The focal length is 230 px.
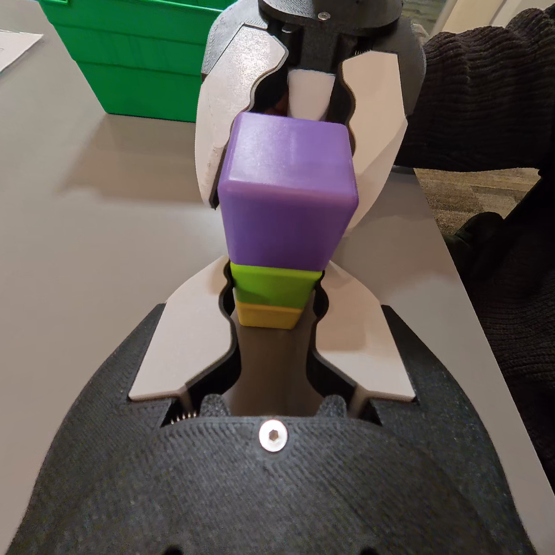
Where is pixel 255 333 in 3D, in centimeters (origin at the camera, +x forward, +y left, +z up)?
(17.2, 1.7, -4.1)

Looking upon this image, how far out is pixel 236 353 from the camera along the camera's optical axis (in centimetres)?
7.4

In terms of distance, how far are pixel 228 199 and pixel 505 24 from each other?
3449 mm

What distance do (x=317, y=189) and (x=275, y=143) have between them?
2.3cm

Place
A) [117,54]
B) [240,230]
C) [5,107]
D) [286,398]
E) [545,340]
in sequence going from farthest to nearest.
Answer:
[5,107], [117,54], [545,340], [286,398], [240,230]

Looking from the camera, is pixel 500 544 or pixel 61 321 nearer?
pixel 500 544

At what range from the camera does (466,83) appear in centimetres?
20.0

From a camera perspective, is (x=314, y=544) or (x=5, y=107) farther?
(x=5, y=107)

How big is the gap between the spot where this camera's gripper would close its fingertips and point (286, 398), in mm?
90

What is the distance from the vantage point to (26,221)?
0.196 metres

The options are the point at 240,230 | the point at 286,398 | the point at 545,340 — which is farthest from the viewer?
the point at 545,340

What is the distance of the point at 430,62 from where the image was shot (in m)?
0.199

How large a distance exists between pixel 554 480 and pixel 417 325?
151 millimetres

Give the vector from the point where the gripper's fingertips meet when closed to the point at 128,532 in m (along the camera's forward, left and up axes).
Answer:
(-0.106, 0.023, -0.051)

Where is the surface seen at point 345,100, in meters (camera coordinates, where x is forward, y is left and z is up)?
(0.104, -0.030, 0.079)

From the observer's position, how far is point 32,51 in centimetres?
33.1

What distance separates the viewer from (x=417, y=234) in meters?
0.240

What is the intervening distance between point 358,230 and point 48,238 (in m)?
0.273

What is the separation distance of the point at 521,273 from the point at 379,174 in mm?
249

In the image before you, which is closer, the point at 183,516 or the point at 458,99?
the point at 183,516

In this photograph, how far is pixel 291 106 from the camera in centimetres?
13.9

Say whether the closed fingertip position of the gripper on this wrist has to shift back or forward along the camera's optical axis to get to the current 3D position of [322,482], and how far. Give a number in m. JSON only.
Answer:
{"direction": "back", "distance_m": 0.101}

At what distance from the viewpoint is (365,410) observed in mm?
64

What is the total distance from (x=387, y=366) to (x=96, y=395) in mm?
81

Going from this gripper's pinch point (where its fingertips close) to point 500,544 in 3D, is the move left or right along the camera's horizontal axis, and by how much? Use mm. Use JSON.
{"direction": "right", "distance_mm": 40}

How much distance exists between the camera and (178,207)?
22.2 centimetres

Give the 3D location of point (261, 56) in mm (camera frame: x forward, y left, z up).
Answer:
(105, 7, 99)
